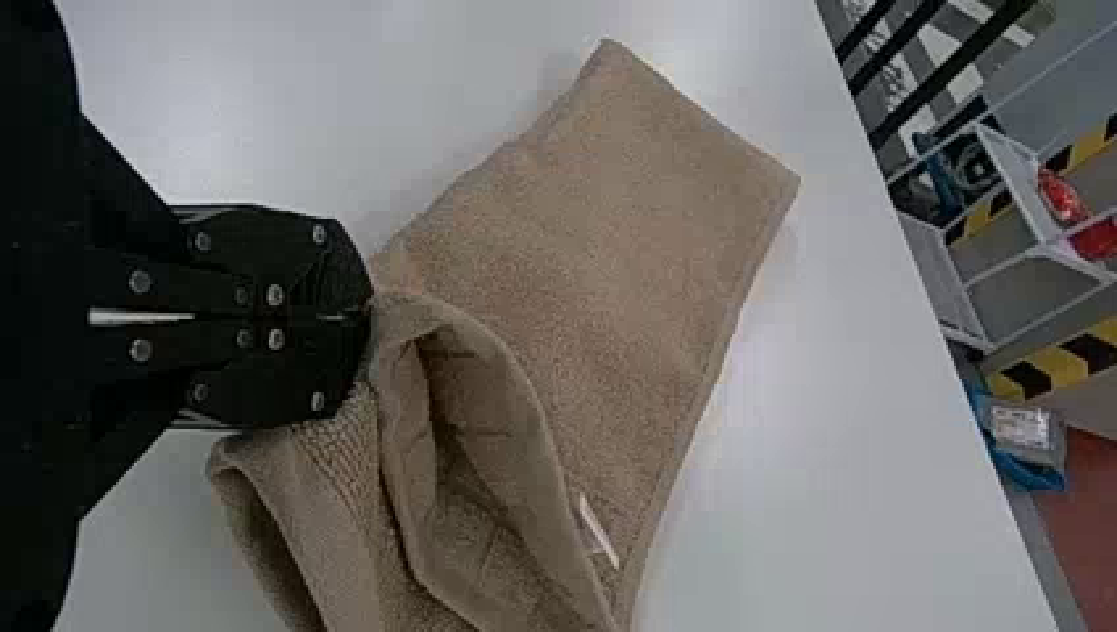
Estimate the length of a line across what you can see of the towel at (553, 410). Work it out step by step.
Actual size ≈ 17.1 cm
Opposite edges: (373, 258), (663, 503)
Apparent size = √((663 − 373)² + (503 − 258)²) = 380 px
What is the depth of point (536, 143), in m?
0.334
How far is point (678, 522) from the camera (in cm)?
26.5
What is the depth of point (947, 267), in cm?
211.2
